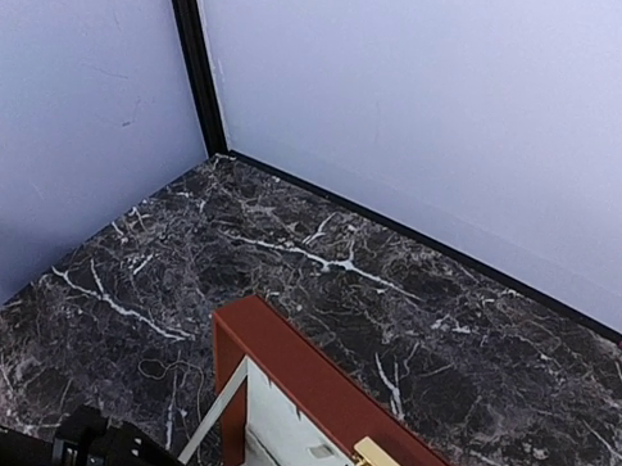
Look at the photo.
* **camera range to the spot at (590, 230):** 40 centimeters
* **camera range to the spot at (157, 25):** 63 centimeters
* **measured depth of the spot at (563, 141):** 38 centimeters
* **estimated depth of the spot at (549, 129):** 38 centimeters
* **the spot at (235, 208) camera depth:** 64 centimeters
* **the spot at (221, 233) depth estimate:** 60 centimeters
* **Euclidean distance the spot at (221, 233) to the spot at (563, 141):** 44 centimeters
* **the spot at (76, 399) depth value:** 42 centimeters
